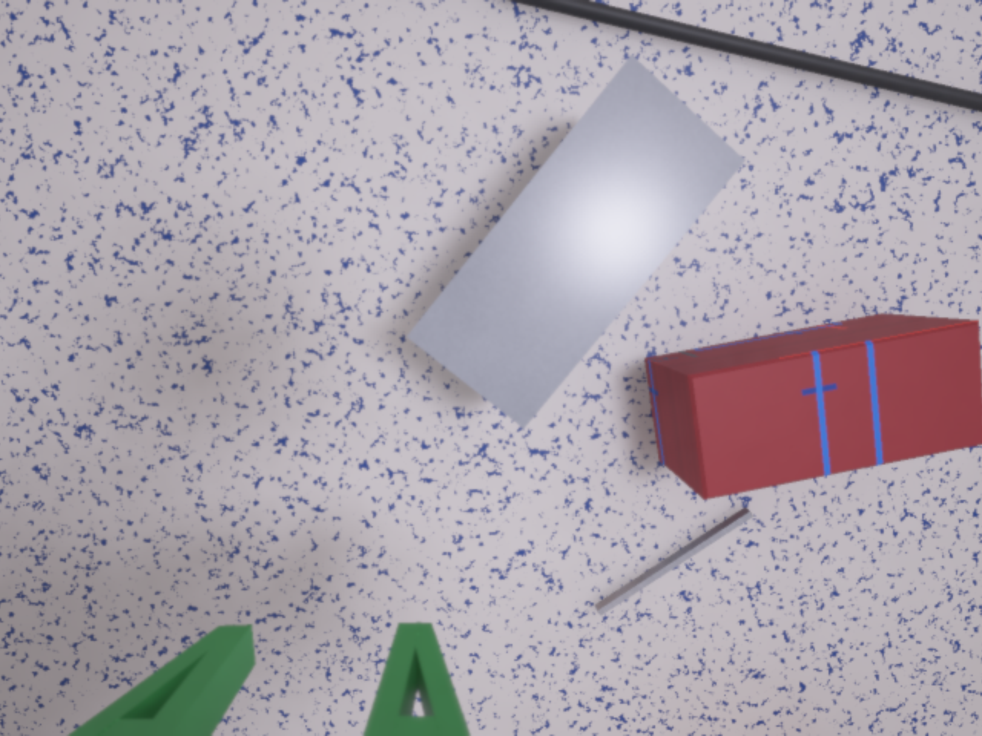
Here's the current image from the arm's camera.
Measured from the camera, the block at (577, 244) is 118mm away.
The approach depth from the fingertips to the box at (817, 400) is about 55mm.
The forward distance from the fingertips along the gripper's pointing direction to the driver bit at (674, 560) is 82mm.
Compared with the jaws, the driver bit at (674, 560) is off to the right.
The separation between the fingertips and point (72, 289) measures 124mm.
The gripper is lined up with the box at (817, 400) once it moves 98mm right and 25mm up.
